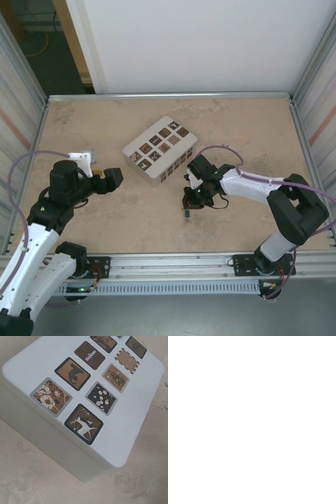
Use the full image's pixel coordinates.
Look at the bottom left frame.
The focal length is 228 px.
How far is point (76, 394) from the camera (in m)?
0.28
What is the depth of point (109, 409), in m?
0.29
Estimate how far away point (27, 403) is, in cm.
25.5
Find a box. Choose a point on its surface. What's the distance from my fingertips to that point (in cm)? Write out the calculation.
Where the fingertips would meet: pixel (83, 502), depth ≈ 9.4 cm
Box: pixel (84, 392), depth ≈ 28.6 cm
Ahead = object depth - fingertip depth = 28.6 - 9.4 = 19.2 cm
Right of the fingertips ≈ 0.3 cm
Down from the fingertips ≈ -6.8 cm
Distance = √(ahead² + right² + down²) = √(19.2² + 0.3² + (-6.8)²) = 20.4 cm
